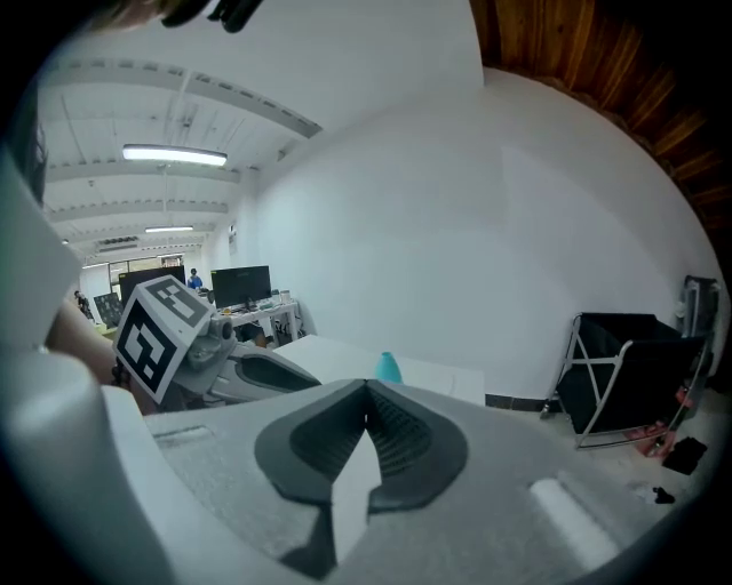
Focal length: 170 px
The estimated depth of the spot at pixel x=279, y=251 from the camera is 6.7 feet.
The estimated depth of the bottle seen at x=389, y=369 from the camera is 1.1 feet.
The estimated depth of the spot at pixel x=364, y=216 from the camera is 4.5 feet.
